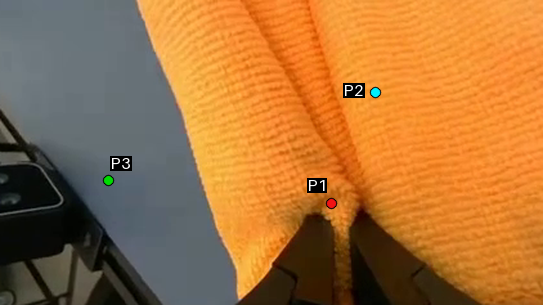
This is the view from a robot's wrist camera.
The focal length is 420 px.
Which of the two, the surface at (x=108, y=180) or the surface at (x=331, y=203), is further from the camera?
the surface at (x=108, y=180)
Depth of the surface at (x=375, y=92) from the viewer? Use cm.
roughly 10 cm
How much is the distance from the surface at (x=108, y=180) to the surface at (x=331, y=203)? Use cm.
roughly 11 cm
